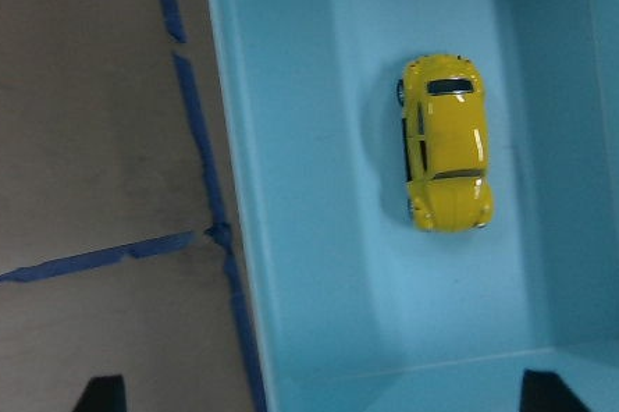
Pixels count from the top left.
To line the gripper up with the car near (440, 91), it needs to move 82 mm to the right.
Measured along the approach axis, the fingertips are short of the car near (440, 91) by 207 mm.
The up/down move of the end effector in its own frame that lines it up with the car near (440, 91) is 75 mm up.
